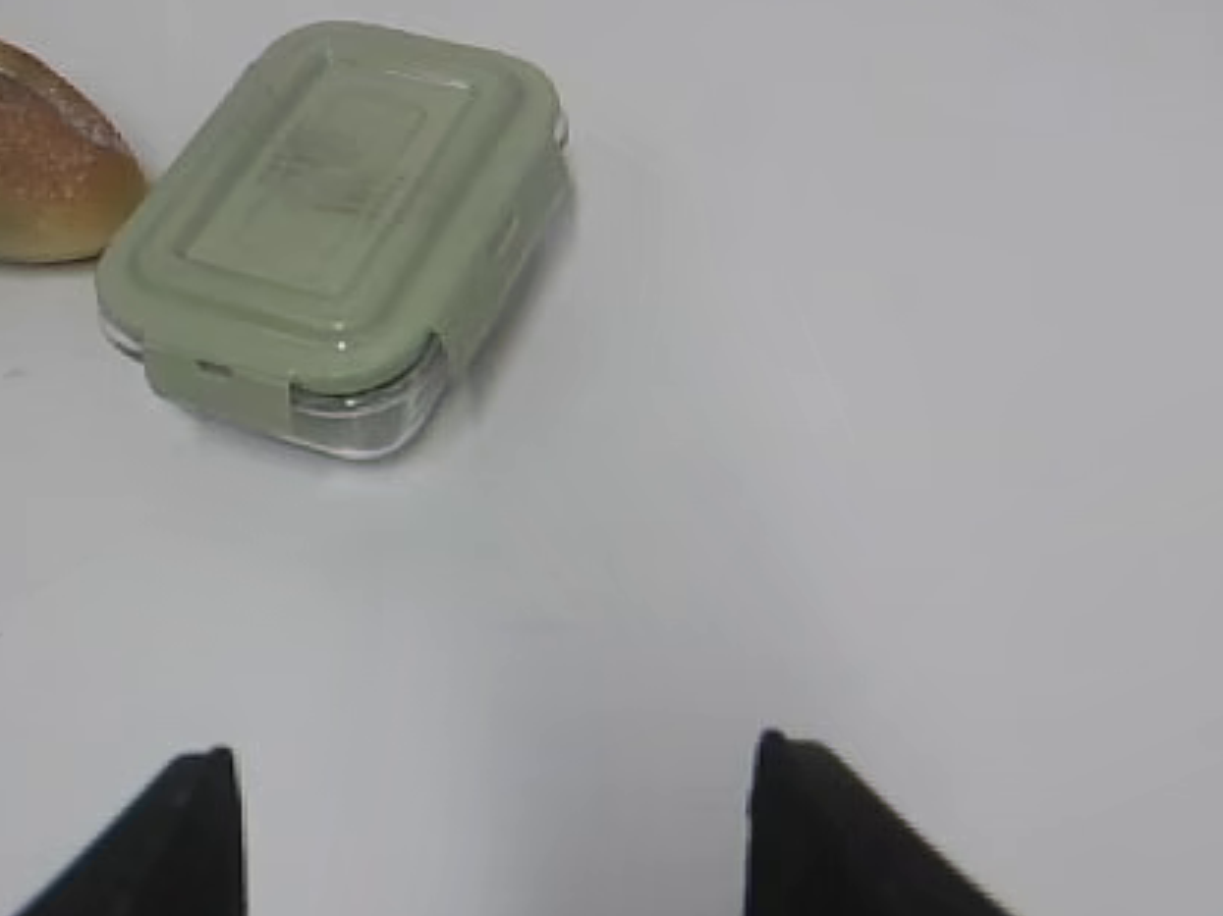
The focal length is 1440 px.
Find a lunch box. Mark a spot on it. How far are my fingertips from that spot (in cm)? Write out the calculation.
Where the fingertips would meet: at (491, 850), depth ≈ 12.1 cm
Lunch box: at (337, 231), depth ≈ 40.8 cm
Forward = object depth − fingertip depth = 40.8 − 12.1 = 28.7 cm
Right of the fingertips ≈ -4.6 cm
Down from the fingertips ≈ -11.5 cm
Straight-line distance = √(forward² + right² + down²) = √(28.7² + (-4.6)² + (-11.5)²) = 31.3 cm
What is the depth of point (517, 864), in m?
0.357
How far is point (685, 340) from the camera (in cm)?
45.4
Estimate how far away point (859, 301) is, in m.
0.459
